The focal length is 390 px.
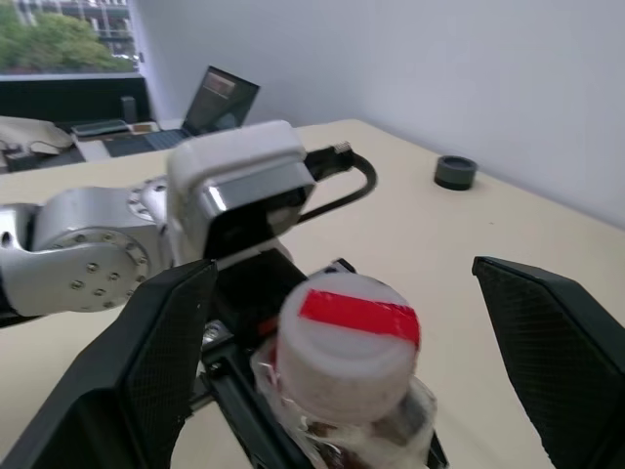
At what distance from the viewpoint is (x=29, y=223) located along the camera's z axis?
216 millimetres

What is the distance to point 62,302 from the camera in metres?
0.215

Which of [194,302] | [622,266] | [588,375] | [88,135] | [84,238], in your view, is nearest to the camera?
[588,375]

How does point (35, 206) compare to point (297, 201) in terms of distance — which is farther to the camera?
point (35, 206)

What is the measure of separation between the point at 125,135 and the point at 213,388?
1.243 m

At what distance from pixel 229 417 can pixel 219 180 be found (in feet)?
0.277

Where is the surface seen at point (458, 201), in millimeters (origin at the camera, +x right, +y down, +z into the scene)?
(244, -56, 615)

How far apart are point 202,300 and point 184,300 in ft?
0.034

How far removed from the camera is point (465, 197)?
628mm

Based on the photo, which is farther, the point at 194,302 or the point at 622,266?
the point at 622,266

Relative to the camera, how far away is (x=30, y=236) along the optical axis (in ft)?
0.689

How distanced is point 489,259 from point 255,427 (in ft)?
0.297

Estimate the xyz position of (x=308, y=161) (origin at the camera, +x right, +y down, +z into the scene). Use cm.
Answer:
(0.1, -3.3, 16.9)

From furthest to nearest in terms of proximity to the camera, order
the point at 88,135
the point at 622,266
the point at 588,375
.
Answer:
the point at 88,135 > the point at 622,266 > the point at 588,375

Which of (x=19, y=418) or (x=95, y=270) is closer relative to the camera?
(x=95, y=270)

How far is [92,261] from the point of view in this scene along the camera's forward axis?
208mm

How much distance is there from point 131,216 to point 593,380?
0.216 metres

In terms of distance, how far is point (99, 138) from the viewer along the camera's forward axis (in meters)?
1.168

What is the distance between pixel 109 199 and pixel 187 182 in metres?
0.131

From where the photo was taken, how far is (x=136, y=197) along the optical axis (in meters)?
0.230

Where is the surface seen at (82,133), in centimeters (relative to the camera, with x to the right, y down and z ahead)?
(-69.3, -32.0, 118.1)

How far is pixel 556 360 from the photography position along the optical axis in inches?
2.81

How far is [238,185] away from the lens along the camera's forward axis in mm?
121
